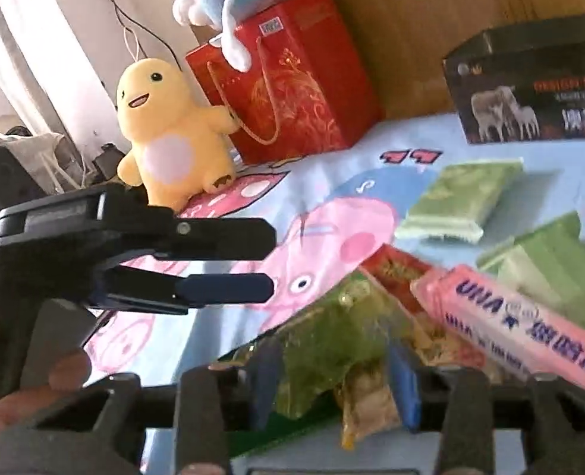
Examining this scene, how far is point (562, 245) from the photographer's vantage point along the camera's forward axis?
0.600ft

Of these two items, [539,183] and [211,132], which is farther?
[211,132]

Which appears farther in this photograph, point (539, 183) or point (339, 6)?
point (339, 6)

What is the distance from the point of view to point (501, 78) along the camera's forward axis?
309 mm

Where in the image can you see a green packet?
(338, 344)

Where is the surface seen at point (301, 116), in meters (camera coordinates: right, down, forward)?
(0.009, -0.147, 0.524)

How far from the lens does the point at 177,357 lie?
30.7 cm

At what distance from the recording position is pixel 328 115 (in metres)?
0.50

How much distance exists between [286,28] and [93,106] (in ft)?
1.89

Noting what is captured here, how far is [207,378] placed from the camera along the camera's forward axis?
3.42 inches

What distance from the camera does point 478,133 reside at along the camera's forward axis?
0.36m

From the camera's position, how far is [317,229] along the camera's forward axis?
364 mm

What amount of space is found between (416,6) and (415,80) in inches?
3.84

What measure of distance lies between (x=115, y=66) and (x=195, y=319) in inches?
25.56

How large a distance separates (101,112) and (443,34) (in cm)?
68.9

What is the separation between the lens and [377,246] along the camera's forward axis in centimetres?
30.3

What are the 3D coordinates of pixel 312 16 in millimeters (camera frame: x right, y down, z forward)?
(19, -256, 467)

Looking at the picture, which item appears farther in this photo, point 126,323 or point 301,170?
point 301,170
